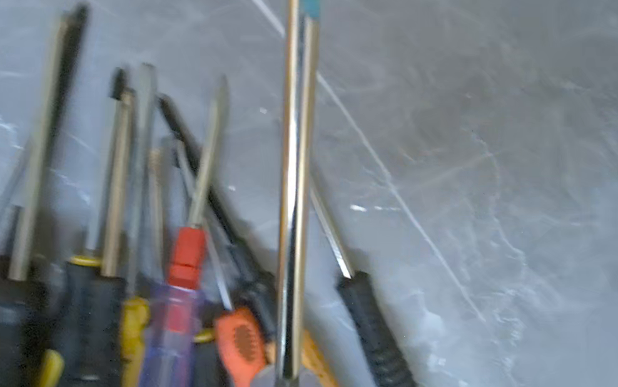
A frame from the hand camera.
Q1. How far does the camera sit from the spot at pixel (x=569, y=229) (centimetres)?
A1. 22.0 centimetres

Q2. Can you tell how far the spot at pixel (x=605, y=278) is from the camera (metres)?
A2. 0.224 metres

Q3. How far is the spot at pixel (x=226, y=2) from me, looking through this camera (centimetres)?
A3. 18.5 centimetres

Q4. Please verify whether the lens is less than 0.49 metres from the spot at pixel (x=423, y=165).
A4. yes

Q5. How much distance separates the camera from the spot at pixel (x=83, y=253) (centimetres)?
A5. 17.1 centimetres

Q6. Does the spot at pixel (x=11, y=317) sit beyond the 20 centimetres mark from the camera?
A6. no

